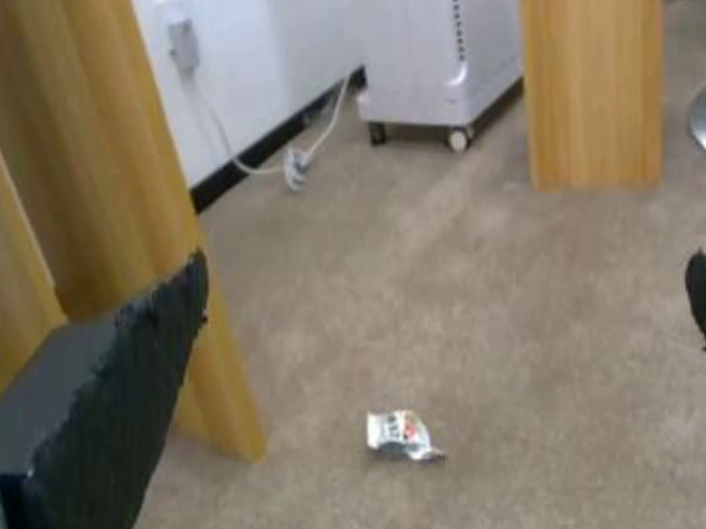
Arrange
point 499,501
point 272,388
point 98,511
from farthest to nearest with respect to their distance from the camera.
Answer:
point 272,388 > point 499,501 > point 98,511

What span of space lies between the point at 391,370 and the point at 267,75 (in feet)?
3.272

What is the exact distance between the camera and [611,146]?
104.0cm

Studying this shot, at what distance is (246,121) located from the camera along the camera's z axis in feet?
5.347

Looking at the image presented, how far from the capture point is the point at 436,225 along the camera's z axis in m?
1.157

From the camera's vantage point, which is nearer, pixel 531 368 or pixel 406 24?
pixel 531 368

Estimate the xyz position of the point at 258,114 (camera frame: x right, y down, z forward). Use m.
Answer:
(-0.255, -0.310, 1.661)

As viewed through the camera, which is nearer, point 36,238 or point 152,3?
point 36,238

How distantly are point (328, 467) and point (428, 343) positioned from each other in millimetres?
222

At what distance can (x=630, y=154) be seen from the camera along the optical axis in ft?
3.383

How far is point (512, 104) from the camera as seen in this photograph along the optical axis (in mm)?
1529

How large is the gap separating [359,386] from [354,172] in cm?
67.4

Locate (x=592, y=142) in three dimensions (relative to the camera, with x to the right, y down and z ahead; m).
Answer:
(0.442, -0.169, 1.056)

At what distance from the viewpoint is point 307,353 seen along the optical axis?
37.48 inches

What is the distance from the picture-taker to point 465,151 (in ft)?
4.541

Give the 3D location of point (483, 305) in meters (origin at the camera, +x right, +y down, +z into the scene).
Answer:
(0.207, 0.048, 0.916)

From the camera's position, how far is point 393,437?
0.728m

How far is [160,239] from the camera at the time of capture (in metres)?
0.700

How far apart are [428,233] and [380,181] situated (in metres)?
0.275

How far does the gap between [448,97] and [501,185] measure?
0.234 m

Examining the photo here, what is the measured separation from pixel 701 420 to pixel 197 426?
2.135 ft

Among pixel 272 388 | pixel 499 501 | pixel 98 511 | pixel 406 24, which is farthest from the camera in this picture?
pixel 406 24
